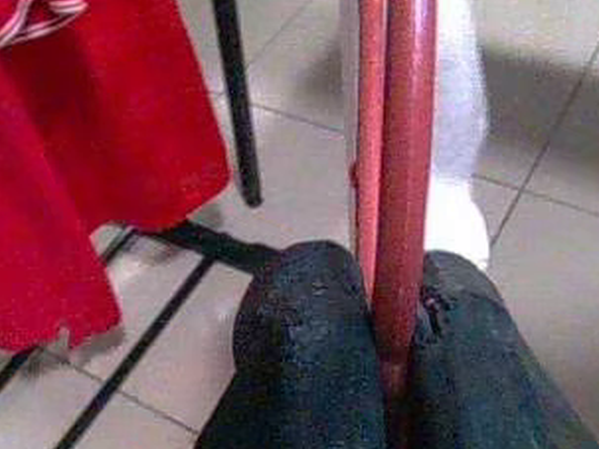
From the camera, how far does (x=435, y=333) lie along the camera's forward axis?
77mm

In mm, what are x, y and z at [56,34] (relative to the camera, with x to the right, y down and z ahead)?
(-220, -173, 734)

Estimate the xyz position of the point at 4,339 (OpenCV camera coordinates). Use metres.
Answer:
(-0.291, 0.114, 0.804)

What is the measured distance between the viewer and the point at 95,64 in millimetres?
767

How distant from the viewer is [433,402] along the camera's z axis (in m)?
0.069

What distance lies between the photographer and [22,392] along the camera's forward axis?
3.318 feet

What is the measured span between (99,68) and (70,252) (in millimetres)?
181

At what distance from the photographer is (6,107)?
676 millimetres

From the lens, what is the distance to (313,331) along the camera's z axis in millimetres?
71

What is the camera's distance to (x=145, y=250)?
1.145 metres

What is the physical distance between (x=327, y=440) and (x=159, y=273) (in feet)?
3.505

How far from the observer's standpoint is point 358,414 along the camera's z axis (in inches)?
2.52

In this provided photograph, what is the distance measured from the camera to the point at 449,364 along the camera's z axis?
0.073 meters

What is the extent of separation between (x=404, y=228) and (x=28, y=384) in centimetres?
103.0

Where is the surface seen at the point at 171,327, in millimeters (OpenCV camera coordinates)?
(-164, 133, 1047)
